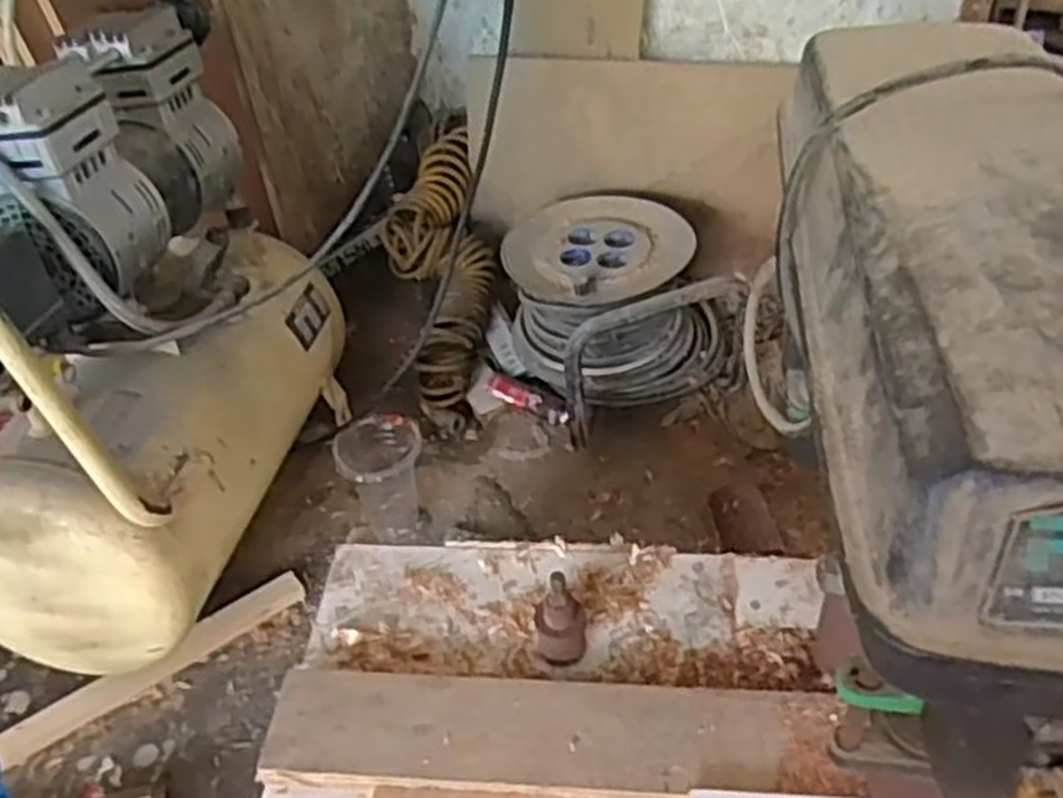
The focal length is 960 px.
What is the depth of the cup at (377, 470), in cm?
103.2
